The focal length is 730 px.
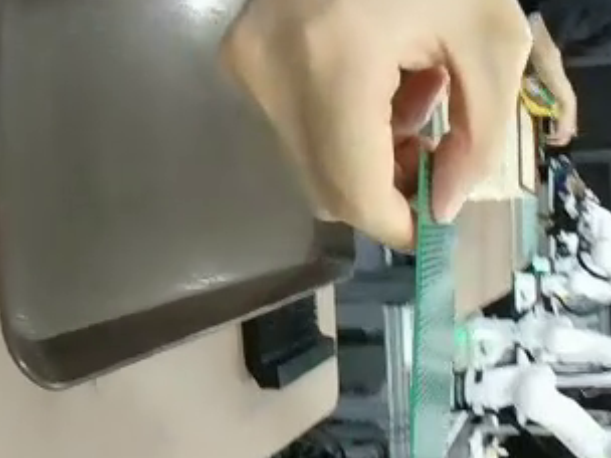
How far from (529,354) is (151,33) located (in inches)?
96.47

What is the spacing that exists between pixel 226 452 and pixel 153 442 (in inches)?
6.02

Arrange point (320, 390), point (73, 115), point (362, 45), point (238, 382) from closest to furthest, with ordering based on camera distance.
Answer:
point (362, 45)
point (73, 115)
point (238, 382)
point (320, 390)

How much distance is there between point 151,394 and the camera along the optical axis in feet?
2.39

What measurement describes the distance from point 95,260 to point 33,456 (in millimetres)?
278

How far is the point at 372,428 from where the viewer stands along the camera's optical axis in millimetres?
2377

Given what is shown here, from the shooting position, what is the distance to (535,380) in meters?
1.94

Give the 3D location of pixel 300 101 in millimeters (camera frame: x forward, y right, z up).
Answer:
(217, -2, 38)

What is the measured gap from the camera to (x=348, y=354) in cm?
262.7

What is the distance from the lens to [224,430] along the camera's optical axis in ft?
2.79

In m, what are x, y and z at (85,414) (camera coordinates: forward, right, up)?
(0.635, -0.206, -0.169)

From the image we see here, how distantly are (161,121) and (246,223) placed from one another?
11.9 cm

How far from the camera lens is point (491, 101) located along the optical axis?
22.4 centimetres

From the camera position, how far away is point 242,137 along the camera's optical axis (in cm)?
53.6

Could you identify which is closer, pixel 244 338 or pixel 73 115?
pixel 73 115

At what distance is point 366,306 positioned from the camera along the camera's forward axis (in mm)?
2036

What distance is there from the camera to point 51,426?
1.944 feet

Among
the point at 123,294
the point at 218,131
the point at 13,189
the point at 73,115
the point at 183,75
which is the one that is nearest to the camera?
the point at 13,189

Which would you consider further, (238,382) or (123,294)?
(238,382)

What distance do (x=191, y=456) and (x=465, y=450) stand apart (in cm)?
187.4

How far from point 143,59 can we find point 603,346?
2494 mm

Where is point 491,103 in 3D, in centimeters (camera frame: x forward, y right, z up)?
(22.4, 5.9, 4.1)

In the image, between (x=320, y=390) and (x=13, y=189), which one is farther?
(x=320, y=390)
